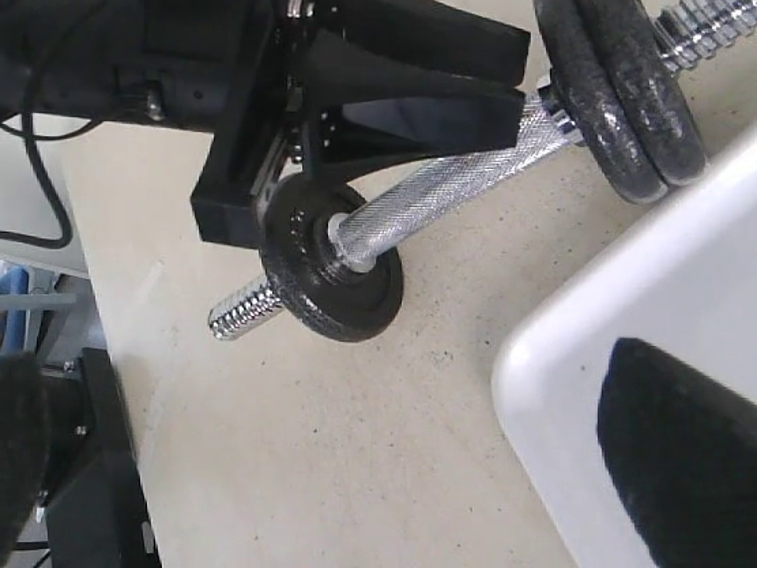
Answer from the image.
Q: What is the full left/right, up/down, forward/back move of the jaws toward the dumbbell bar at (716, 15)? Round it.
A: Go 12 centimetres right, 6 centimetres up and 11 centimetres forward.
Q: Camera view: the white tray at (673, 288) left or right of the gripper?
A: Confirmed: right.
Q: How far from the camera would you say the white tray at (673, 288) is? Round it.
A: Maybe 26 centimetres.
